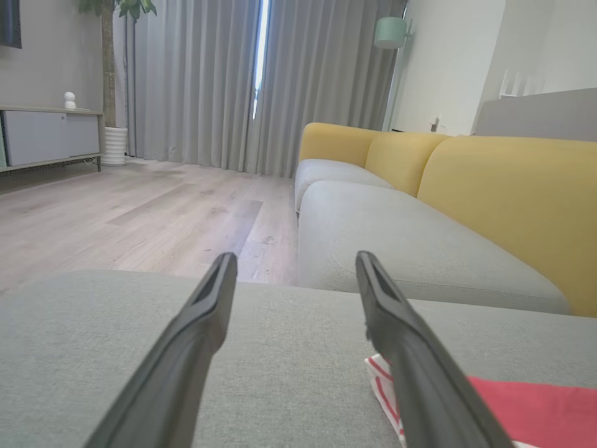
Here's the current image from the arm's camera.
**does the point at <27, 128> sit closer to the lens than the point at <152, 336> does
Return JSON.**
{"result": false}

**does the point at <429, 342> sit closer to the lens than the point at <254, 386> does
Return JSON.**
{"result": true}

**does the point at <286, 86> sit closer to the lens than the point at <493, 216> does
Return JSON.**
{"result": false}

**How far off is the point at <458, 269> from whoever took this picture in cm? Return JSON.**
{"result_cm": 65}

